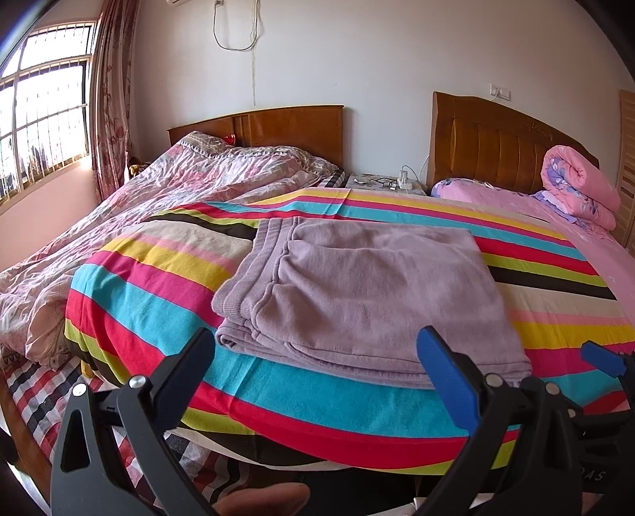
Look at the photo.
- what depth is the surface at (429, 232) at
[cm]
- roughly 34.6 cm
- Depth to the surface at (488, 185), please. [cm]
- roughly 121.5 cm
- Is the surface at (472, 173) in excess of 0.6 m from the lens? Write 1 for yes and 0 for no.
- 1
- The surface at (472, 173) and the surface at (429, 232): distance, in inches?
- roughly 55.2 in
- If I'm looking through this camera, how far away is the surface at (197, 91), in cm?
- roughly 149.7 cm
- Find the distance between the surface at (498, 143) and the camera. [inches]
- roughly 46.3 in
